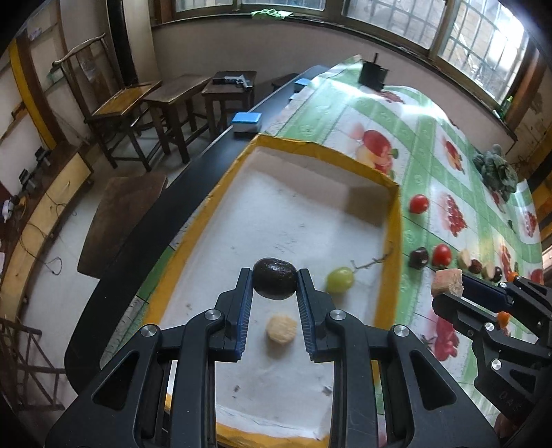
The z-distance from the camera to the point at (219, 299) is 9.2 centimetres.
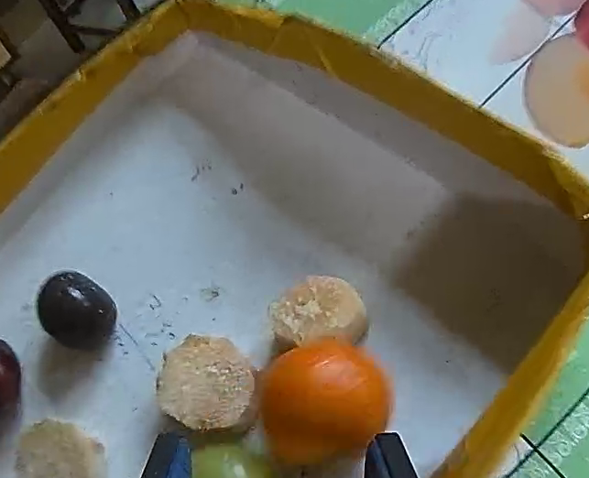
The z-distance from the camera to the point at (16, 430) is 17.6 centimetres.
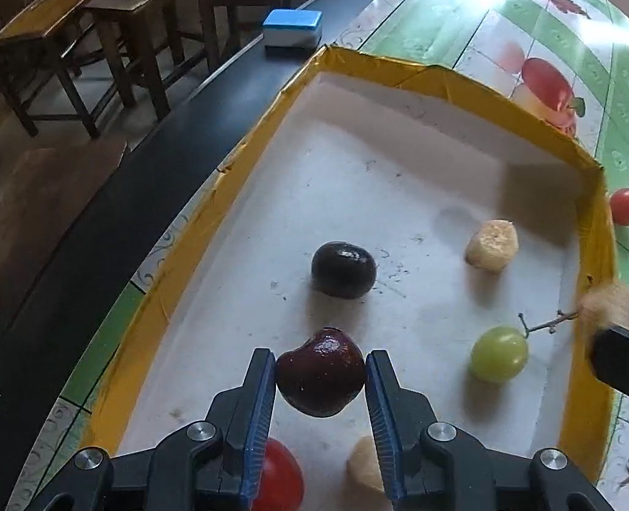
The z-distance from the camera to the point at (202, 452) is 7.0 centimetres.
